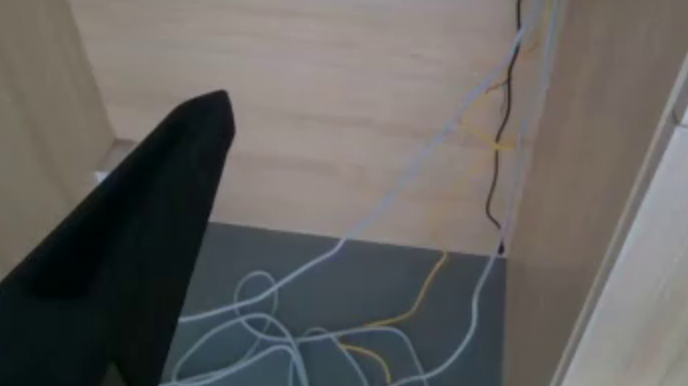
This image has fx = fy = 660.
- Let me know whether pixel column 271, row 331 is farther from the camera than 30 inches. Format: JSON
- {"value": true}
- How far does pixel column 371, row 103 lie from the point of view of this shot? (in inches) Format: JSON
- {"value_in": 43.1}
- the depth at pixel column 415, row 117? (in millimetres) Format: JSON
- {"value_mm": 1094}
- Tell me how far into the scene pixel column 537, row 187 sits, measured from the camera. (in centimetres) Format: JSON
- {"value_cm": 95.5}
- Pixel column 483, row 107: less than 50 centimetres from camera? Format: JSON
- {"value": false}
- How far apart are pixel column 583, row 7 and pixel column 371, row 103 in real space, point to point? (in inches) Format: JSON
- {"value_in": 17.1}
